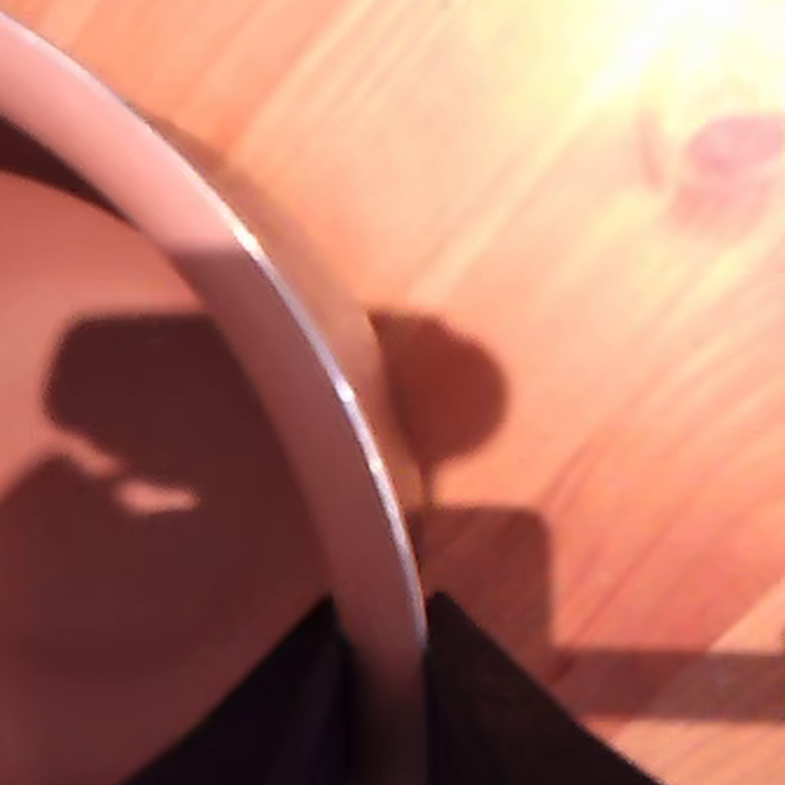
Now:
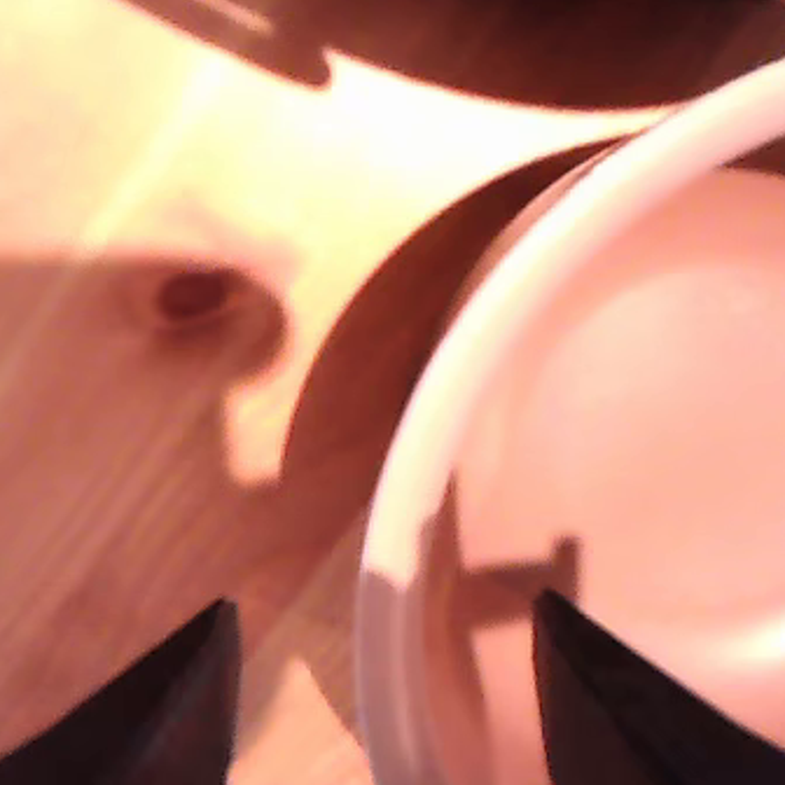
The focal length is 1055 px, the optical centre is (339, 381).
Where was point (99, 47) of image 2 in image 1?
out of view
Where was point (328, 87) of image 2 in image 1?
out of view
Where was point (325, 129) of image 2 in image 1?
out of view
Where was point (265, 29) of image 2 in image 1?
out of view
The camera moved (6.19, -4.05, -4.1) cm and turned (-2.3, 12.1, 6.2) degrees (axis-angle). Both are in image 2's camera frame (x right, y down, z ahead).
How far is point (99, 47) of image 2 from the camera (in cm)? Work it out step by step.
Match in image 1: out of view, so can't triangulate
Depth by eye ≈ 23.7 cm
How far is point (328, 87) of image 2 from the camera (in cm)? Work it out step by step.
Match in image 1: out of view, so can't triangulate
Depth by eye ≈ 24.0 cm
